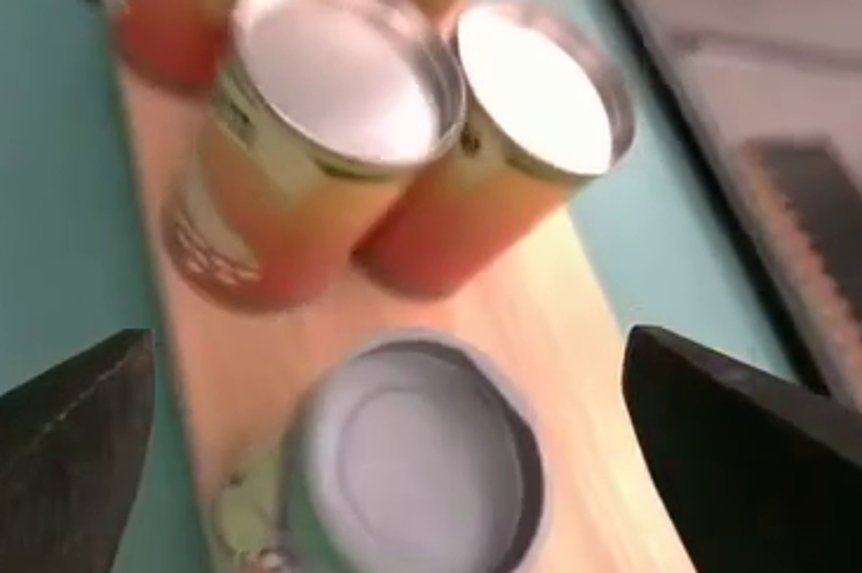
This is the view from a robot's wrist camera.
fingertip advance needed to reach the cans at 407,468 (centimeters) ... 5.3
the cans at 407,468 vertical misalignment, end effector frame (centimeters; use signs: + is down) ... 5.6
